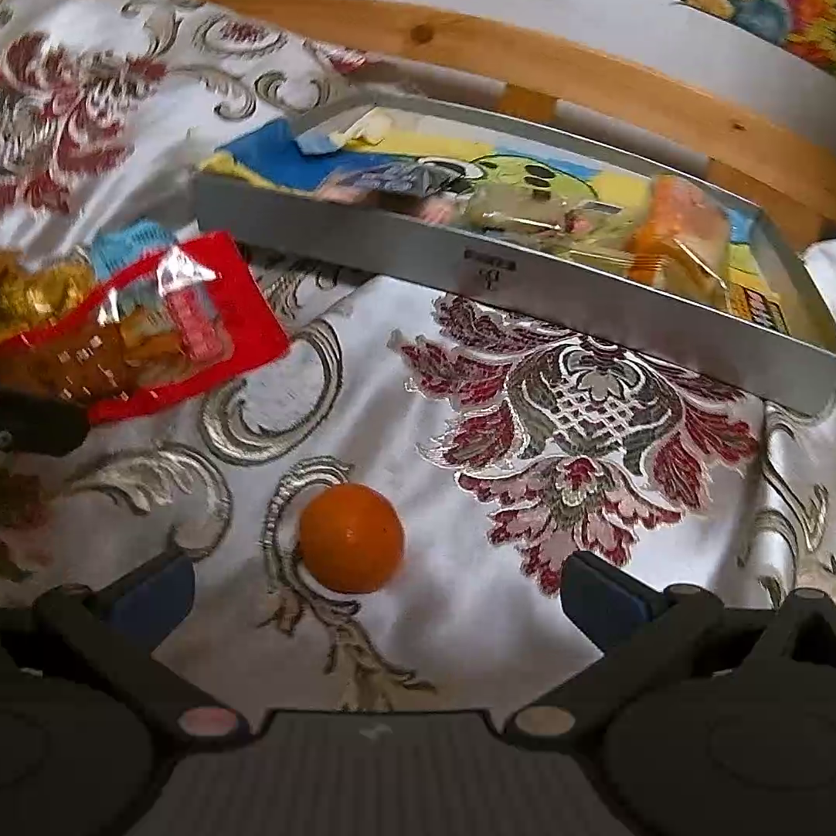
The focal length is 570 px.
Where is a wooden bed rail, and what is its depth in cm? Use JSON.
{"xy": [526, 58], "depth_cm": 40.9}
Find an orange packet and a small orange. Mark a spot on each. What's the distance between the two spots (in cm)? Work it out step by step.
Orange packet: at (681, 236), depth ≈ 23.9 cm
Small orange: at (350, 537), depth ≈ 18.0 cm
Gap across the image ≈ 19.9 cm
Depth gap = 23.9 − 18.0 = 5.9 cm
Total distance = √(gap across the image² + depth gap²) = √(19.9² + 5.9²) = 20.8 cm
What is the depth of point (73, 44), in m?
0.297
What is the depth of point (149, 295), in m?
0.233
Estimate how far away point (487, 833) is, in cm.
4.1
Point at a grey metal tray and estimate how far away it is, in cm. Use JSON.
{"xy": [526, 274], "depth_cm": 24.2}
